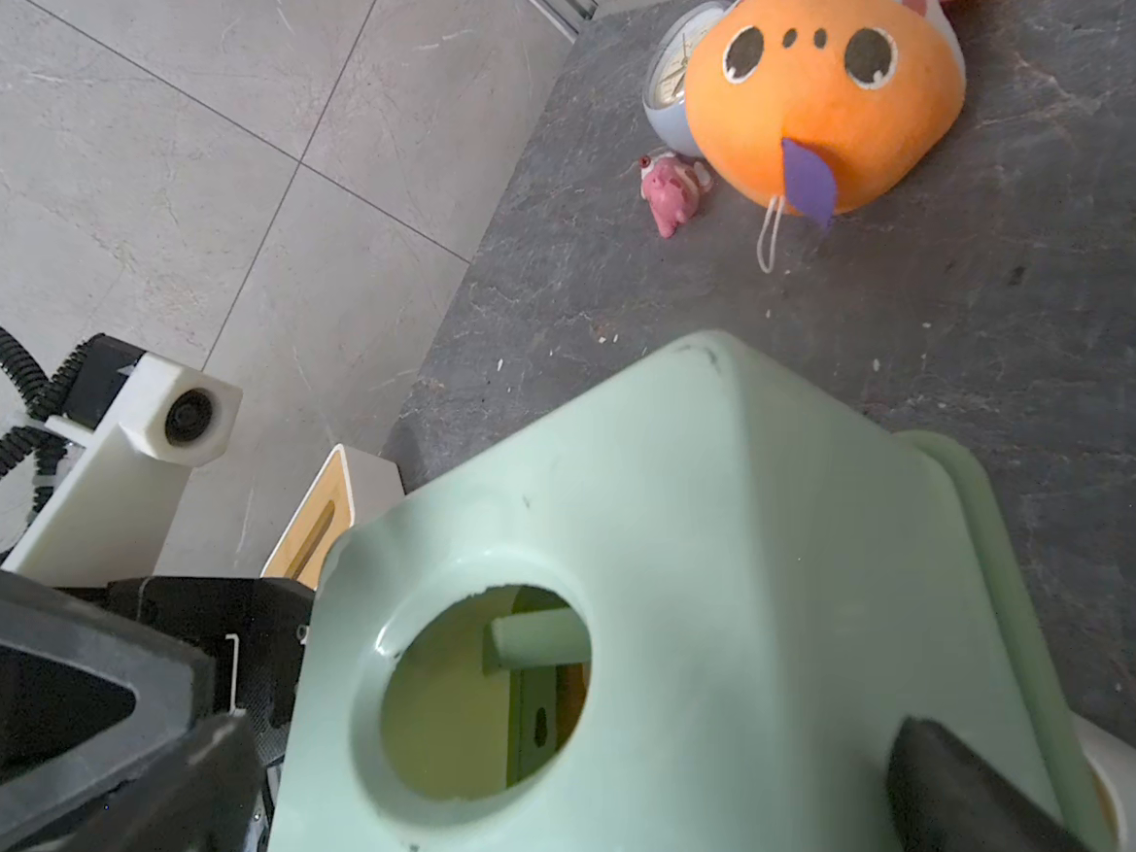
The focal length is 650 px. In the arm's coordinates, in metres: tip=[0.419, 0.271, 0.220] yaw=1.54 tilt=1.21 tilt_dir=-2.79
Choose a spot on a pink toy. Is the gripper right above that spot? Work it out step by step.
Pink toy: at (677, 178)
Spot straight below the gripper: (627, 754)
Error right in the image: about -0.085 m (as if seen from straight overhead; perspective puts the point's pixel right of the landing spot)
Error up in the image: about 0.326 m
Image right, in the arm's axes = (cos(yaw), sin(yaw)) = (cos(1.54), sin(1.54)) = (0.031, 1.000)
Image up, in the arm's axes = (-sin(yaw), cos(yaw)) = (-1.000, 0.031)
Move = error right * image right + error up * image up = -0.085 * (0.031, 1.000) + 0.326 * (-1.000, 0.031) = (-0.329, -0.075) m
New position = tip + move = (0.419, 0.271) + (-0.329, -0.075) = (0.090, 0.196) m
Length of the move = sqrt((-0.329)^2 + (-0.075)^2) = 0.337 m
Lined up (within 0.02 m)? 0.337 >= 0.02, so no
